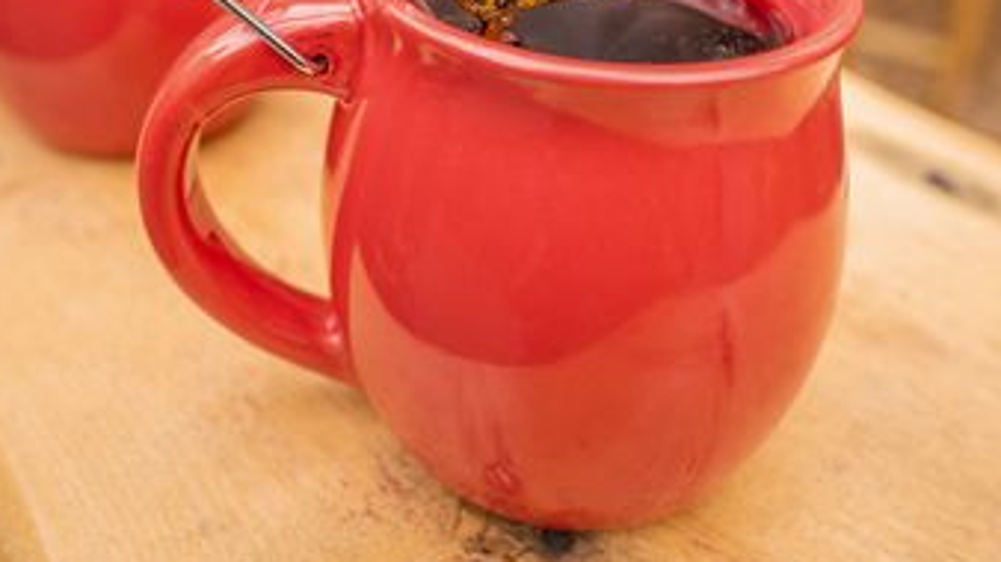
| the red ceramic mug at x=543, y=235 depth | 12 inches |
